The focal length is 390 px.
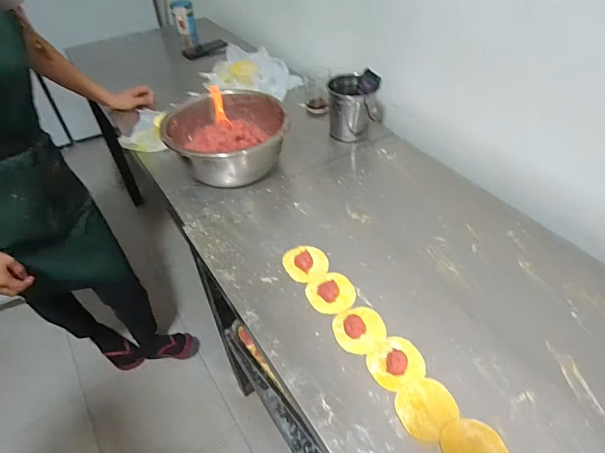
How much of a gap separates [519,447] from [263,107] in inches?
32.71

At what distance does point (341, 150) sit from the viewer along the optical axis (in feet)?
3.426

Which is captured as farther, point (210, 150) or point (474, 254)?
point (210, 150)

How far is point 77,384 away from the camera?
1.327m

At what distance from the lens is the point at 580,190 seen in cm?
83.5

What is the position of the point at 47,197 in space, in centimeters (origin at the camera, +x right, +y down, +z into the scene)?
(-58.2, -6.6, 89.7)

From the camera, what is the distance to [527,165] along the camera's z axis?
3.050 feet

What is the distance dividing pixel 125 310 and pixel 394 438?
0.997 meters

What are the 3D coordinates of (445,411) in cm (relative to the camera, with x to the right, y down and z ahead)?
(19.8, 25.7, 54.4)

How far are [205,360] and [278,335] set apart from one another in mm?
876

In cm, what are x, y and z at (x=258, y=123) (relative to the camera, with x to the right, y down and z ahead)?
(-11.2, -26.1, 99.4)

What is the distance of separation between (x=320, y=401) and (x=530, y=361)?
0.321 metres

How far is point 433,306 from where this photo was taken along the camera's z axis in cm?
66.3

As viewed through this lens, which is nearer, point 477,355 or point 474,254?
point 477,355

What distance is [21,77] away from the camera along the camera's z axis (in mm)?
823

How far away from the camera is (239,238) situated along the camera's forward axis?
2.563ft

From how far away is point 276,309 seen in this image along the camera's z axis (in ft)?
2.193

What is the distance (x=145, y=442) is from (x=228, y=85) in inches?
43.66

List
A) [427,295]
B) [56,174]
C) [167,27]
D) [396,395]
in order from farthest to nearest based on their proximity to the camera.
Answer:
1. [167,27]
2. [56,174]
3. [427,295]
4. [396,395]

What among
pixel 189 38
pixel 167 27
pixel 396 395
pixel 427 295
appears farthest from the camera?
pixel 167 27

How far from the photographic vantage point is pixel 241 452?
1207 millimetres

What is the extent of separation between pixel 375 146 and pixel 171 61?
165.5cm

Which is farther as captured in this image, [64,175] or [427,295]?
[64,175]
